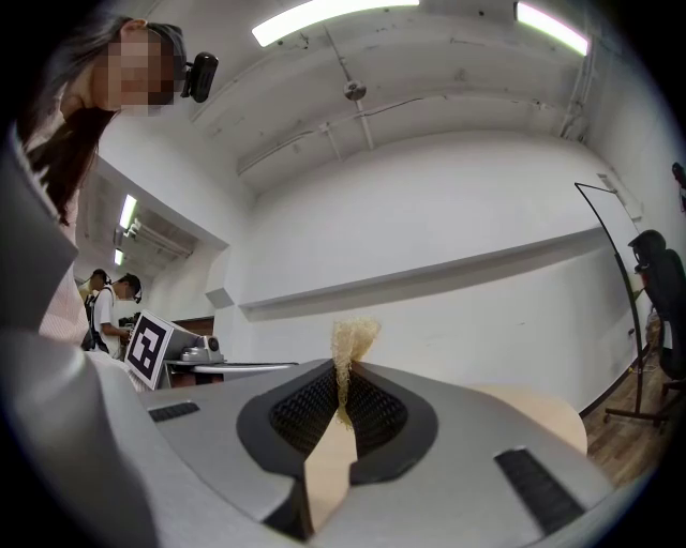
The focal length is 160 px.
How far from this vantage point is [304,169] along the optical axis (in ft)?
5.50

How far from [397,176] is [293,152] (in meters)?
1.16

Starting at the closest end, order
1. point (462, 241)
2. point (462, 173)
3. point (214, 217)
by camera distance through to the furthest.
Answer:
point (462, 241), point (462, 173), point (214, 217)

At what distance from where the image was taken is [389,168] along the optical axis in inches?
50.10

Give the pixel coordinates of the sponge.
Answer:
(353,340)

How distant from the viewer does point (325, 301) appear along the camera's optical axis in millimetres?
1199

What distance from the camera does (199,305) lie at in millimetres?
1638

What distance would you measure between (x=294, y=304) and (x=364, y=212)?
92.7 cm

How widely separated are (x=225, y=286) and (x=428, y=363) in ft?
5.46

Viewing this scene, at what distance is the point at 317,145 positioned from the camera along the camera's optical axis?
1434mm

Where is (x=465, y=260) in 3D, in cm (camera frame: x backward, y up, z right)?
(-85.0, 9.2, 74.1)

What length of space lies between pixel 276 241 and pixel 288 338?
87.5cm

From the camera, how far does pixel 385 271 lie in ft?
3.18

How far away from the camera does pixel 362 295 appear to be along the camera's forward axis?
1.11 metres

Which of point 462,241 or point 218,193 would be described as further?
point 218,193

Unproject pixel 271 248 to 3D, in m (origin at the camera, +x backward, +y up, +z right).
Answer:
(-1.407, 0.247, -0.673)

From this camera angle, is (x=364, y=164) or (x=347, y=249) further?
(x=364, y=164)

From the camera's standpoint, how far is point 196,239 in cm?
243.6
